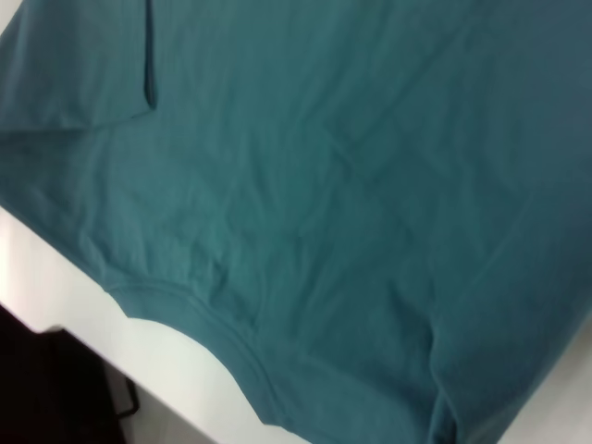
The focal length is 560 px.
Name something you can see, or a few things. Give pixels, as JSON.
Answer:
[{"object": "neckline", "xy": [199, 319]}]

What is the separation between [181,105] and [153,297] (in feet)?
0.448

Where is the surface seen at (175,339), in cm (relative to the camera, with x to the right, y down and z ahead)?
(-8.9, 8.1, 39.7)

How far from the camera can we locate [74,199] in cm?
47.5

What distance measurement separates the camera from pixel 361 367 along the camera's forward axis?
293 millimetres

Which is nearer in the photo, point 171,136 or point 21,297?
point 171,136

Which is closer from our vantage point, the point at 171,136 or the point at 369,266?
the point at 369,266

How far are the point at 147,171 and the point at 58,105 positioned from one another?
13.0cm

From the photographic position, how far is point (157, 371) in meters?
0.406

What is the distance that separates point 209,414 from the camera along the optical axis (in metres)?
0.369

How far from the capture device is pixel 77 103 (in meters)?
0.472

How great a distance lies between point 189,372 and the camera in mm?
387

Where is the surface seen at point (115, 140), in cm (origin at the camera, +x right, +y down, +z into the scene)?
(-14.9, -6.7, 45.2)

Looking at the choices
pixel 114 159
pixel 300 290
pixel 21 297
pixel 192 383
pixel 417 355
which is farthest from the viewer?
pixel 21 297

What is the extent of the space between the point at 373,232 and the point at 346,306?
0.141 ft

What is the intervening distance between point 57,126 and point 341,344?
330 mm

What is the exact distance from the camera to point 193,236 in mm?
379

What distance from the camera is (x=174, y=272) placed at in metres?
0.385
